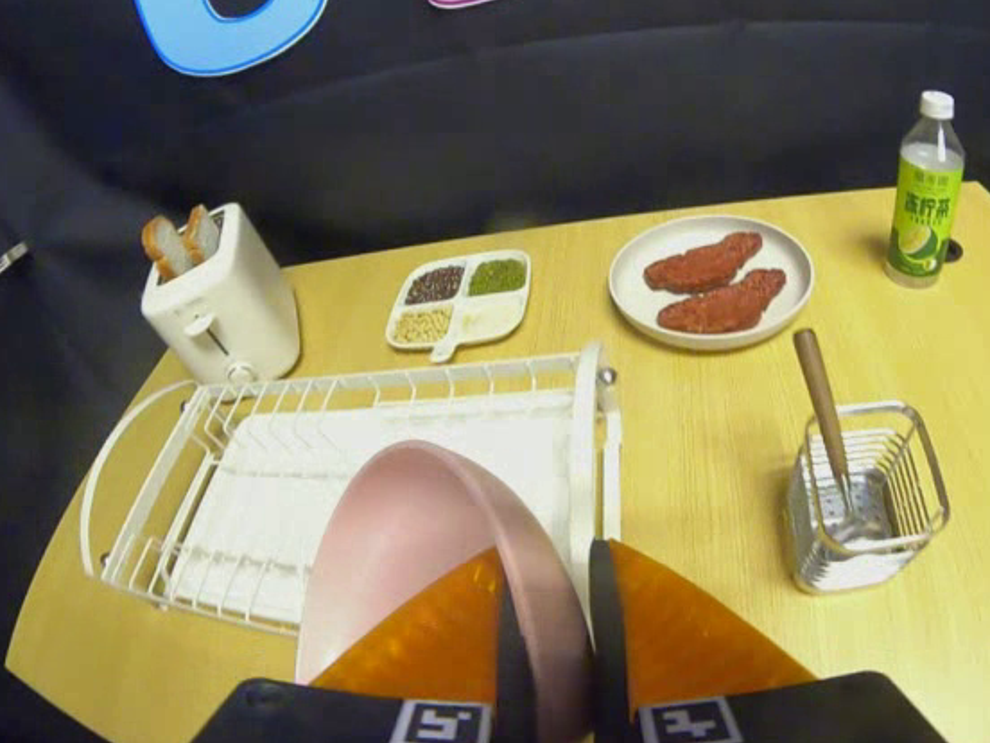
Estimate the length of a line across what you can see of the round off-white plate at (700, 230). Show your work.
True span ≈ 20.1 cm
Edges: (608, 283), (811, 283)
Span in the image = 811 − 608 = 203 px
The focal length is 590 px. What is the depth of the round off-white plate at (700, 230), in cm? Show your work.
Distance from the camera = focal length × true span / span in the image = 590 × 20.1 / 203 = 58.4 cm
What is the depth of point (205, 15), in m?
0.54
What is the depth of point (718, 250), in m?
0.59
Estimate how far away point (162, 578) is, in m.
0.39
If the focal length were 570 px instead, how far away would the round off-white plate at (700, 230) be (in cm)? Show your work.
Distance from the camera = focal length × true span / span in the image = 570 × 20.1 / 203 = 56.4 cm
